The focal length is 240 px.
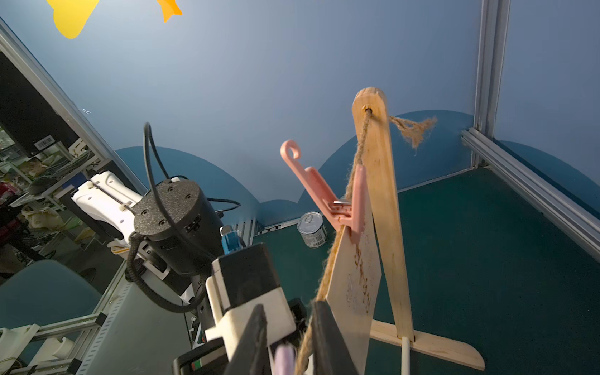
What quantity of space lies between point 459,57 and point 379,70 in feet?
0.60

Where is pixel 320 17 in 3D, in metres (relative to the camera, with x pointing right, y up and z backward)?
(0.044, 0.347, -0.525)

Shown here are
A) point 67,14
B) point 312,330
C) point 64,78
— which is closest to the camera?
point 312,330

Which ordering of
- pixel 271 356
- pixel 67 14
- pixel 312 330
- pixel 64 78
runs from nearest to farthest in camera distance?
pixel 312 330 → pixel 271 356 → pixel 67 14 → pixel 64 78

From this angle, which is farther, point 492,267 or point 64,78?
point 64,78

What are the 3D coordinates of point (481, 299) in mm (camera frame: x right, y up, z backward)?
(345, -200, -489)

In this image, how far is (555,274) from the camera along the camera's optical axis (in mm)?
482

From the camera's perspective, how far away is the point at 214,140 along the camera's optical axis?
0.67 m

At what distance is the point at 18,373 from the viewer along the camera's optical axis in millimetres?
681

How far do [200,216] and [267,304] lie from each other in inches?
3.68

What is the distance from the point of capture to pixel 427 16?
537mm

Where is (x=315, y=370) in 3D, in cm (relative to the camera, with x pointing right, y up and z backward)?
(0.5, -5.6, -8.1)

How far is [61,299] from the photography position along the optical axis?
3.879 ft

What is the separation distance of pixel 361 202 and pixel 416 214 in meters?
0.60

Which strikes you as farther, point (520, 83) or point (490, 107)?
point (490, 107)

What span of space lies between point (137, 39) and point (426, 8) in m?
0.65

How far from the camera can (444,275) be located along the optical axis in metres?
0.54

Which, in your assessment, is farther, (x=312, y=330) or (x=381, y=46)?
(x=381, y=46)

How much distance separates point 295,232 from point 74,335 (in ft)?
2.64

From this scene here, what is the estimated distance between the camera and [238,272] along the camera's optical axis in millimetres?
126

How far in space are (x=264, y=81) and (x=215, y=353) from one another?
56.0 cm

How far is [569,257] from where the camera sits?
495mm

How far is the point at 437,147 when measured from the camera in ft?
2.34
